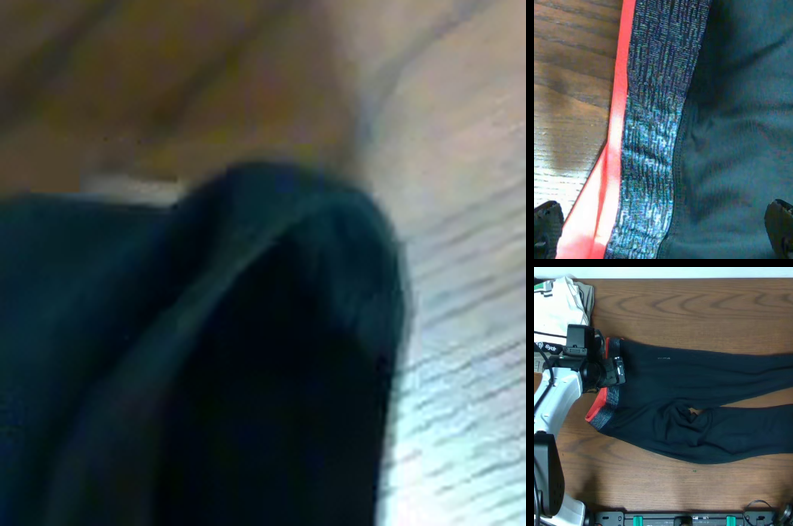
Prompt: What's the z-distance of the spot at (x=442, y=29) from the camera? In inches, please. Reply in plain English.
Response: Estimated at 6.2in.

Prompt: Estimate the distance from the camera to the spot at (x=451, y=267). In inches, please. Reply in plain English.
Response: I'd say 6.8in.

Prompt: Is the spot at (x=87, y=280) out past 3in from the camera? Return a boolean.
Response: true

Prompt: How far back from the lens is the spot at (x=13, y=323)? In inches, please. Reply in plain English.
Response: Estimated at 6.3in.

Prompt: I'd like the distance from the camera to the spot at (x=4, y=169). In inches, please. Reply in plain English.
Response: 6.2in, roughly.

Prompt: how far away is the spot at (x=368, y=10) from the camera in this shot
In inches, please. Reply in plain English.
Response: Estimated at 6.1in.

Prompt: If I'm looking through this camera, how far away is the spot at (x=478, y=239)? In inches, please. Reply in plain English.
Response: Estimated at 6.8in.

